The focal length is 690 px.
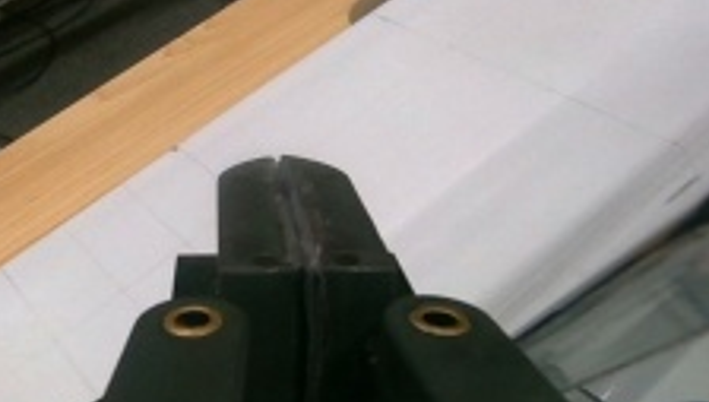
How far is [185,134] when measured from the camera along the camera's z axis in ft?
1.093

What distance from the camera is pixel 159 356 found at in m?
0.071

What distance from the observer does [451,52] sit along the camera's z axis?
32.2cm

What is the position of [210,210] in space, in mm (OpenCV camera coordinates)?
(-58, 4, 269)

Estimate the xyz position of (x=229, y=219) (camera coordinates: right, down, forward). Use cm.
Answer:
(-1.9, 0.3, 10.3)

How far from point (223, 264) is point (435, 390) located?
3.5 cm

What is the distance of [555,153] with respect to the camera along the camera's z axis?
273 mm

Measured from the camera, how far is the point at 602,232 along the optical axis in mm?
246

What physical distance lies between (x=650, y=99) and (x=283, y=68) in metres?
0.168

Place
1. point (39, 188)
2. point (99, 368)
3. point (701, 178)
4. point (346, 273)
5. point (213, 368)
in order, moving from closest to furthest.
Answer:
1. point (213, 368)
2. point (346, 273)
3. point (99, 368)
4. point (701, 178)
5. point (39, 188)

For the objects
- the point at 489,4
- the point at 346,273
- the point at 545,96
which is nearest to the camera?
the point at 346,273

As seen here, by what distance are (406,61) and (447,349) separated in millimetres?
257

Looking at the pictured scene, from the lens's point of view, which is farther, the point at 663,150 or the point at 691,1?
the point at 691,1

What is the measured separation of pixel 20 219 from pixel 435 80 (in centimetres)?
19.8

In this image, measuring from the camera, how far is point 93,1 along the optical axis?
1.771 m

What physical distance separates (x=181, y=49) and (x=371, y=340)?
326 millimetres

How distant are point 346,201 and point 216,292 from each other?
0.101 ft

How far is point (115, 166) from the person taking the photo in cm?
32.2

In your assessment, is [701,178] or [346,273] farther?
[701,178]

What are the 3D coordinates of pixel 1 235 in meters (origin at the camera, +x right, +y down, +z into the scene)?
(-0.163, 0.015, 0.296)

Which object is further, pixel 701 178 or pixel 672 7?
pixel 672 7

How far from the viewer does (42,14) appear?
5.768 feet

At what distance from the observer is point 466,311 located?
3.34 inches
